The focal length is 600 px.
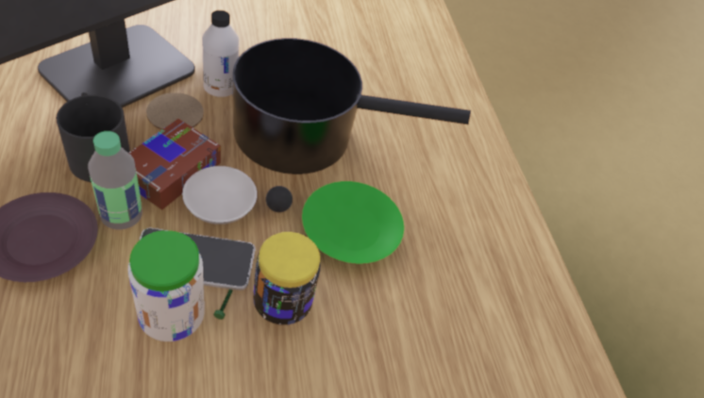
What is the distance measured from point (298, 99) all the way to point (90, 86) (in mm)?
346

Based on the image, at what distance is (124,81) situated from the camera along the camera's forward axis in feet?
3.28

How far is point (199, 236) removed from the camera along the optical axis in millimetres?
830

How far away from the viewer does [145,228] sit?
0.83 m

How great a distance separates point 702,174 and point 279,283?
201.8cm

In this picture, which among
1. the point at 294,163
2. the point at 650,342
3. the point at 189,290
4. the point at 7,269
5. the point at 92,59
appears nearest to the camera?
the point at 189,290

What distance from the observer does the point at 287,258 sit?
2.342ft

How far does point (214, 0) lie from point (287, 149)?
1.590 ft

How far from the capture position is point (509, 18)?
8.714 ft

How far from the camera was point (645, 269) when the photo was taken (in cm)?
185.4

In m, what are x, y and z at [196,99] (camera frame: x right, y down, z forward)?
(-0.263, -0.168, 1.010)

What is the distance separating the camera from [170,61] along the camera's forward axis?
105.1cm

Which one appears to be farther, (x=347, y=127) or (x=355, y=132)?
(x=355, y=132)

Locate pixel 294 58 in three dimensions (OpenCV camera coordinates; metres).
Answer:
(-0.096, -0.237, 1.007)

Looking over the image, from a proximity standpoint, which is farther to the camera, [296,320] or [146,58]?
[146,58]

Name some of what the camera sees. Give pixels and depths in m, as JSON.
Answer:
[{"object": "box", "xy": [172, 161], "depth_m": 0.865}, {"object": "bottle", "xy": [219, 55], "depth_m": 0.964}, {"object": "coaster", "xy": [174, 109], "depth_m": 0.986}, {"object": "monitor", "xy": [58, 14], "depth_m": 0.874}]

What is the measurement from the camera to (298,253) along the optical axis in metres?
0.72

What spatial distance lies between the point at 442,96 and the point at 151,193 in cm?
56.8
